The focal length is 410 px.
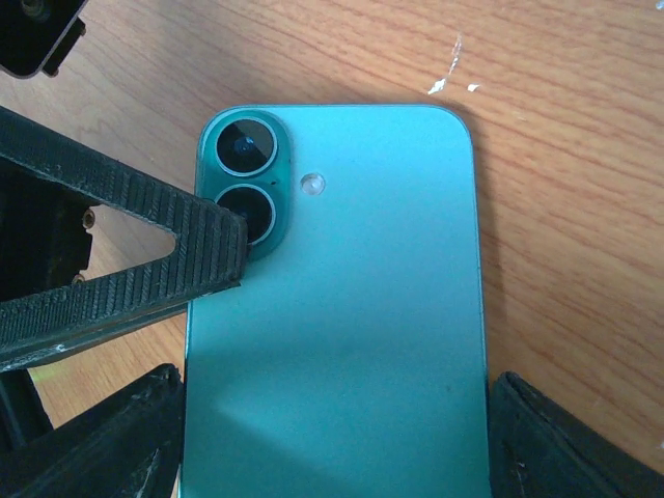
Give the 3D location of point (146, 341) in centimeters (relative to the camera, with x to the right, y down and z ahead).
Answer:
(-7.7, 3.9, 16.8)

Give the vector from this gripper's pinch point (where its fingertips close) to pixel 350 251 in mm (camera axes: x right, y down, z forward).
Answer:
(3, -32, 1)

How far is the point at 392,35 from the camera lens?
126 mm

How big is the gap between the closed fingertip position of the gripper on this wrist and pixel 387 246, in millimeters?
35

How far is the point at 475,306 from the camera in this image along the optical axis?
93 millimetres

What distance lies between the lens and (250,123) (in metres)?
0.101

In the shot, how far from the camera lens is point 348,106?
10.4cm

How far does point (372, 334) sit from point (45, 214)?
0.096 m

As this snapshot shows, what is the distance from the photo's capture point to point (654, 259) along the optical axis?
86 millimetres

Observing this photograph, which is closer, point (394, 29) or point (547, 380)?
point (547, 380)

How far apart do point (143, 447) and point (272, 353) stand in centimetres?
3.1

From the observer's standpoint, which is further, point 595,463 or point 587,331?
point 587,331

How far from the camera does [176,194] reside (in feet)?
0.295

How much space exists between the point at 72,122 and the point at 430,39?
0.668 feet

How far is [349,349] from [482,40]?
90 mm

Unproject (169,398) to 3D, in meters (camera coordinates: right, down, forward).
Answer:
(-0.035, 0.033, 0.087)

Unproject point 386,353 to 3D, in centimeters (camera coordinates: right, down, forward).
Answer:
(1.2, 2.4, 9.2)

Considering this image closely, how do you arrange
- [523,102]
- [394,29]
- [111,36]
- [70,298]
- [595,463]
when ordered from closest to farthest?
[595,463] < [70,298] < [523,102] < [394,29] < [111,36]

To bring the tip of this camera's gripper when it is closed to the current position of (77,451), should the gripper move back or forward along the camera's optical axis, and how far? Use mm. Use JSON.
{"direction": "back", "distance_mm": 37}

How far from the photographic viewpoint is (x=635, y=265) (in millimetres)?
87

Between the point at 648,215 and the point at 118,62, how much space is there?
9.16 inches

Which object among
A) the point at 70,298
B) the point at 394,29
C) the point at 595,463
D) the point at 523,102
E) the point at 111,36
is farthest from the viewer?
the point at 111,36

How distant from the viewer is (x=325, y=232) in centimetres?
9.8

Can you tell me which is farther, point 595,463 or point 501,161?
point 501,161

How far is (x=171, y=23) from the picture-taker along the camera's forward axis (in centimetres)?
18.7

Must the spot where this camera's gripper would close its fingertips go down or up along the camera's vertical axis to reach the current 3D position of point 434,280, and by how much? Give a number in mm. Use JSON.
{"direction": "up", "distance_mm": 25}
